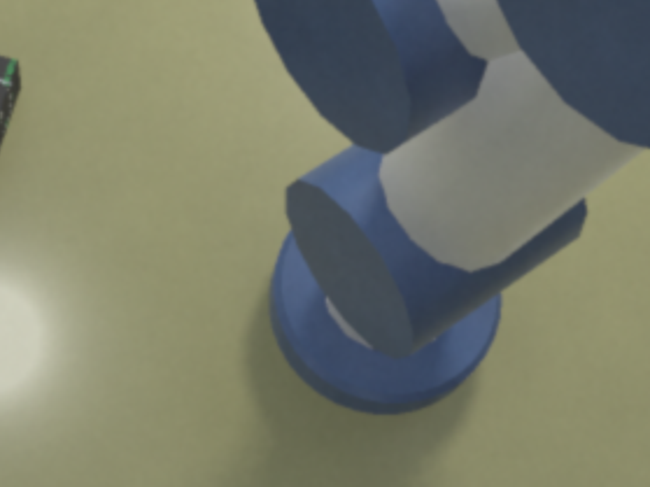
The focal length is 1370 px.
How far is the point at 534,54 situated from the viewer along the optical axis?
40.8cm

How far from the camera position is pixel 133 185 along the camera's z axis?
2.638 feet

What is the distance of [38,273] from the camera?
2.548 ft

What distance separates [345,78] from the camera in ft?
1.62
